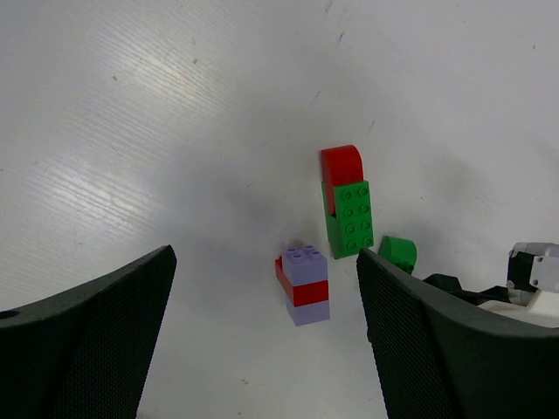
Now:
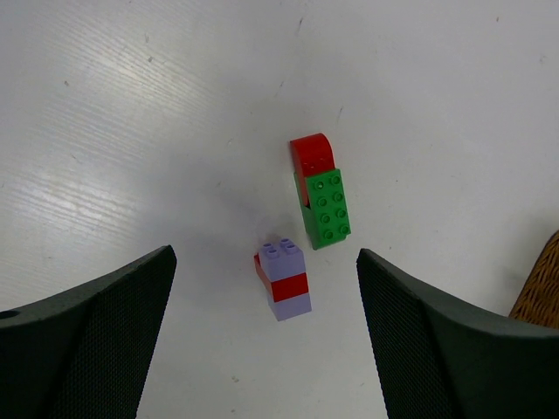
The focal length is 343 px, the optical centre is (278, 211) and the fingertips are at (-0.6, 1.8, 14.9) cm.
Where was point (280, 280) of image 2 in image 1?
[301, 285]
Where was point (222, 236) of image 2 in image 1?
[246, 238]
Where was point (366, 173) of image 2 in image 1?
[392, 187]
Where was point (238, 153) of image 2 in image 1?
[269, 157]
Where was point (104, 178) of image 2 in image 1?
[140, 171]
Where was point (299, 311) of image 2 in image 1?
[317, 317]
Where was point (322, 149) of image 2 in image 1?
[352, 161]
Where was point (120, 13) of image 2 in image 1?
[171, 16]
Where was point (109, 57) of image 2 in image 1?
[157, 56]
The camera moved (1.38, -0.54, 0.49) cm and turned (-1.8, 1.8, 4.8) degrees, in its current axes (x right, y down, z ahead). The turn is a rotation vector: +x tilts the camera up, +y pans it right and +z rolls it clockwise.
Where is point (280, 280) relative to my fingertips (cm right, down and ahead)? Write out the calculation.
Same point in image 1: (301, 285)
Lens distortion: small
Without the rotation = (301, 285) rotated by (1.8, -1.8, -4.8) degrees = (296, 272)
Disparity in x = 296 - 280 = 16 px
Pixels from centre = 296 - 278 = 18 px
Depth = (focal length · move right - pixels from centre · move ahead) / disparity = (343 · 1.38 - 18 · 0.49) / 16 = (473.34 - 8.82) / 16 = 464.52 / 16 = 29.0 cm
Right of the camera = (x - centre x) · depth / focal length = (280 - 278) · 29.0 / 343 = 0.2 cm
Down from the camera = (y - centre y) · depth / focal length = (280 - 211) · 29.0 / 343 = 5.8 cm
Offset = (right, down, depth) - fingertips = (0.2, 5.8, 29.0) - (-0.6, 1.8, 14.9) = (0.8, 4.0, 14.1) cm
Is that point where the fingertips would close? no
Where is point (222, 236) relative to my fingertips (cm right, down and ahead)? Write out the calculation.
Same point in image 1: (246, 238)
Lens distortion: small
Without the rotation = (246, 238) rotated by (1.8, -1.8, -4.8) degrees = (237, 230)
Disparity in x = 237 - 222 = 15 px
Pixels from centre = 237 - 278 = -41 px
Depth = (focal length · move right - pixels from centre · move ahead) / disparity = (343 · 1.38 - (-41) · 0.49) / 15 = (473.34 - (-20.09)) / 15 = 493.43 / 15 = 32.9 cm
Right of the camera = (x - centre x) · depth / focal length = (222 - 278) · 32.9 / 343 = -5.4 cm
Down from the camera = (y - centre y) · depth / focal length = (236 - 211) · 32.9 / 343 = 2.4 cm
Offset = (right, down, depth) - fingertips = (-5.4, 2.4, 32.9) - (-0.6, 1.8, 14.9) = (-4.8, 0.6, 18.0) cm
Is that point where the fingertips would close? no
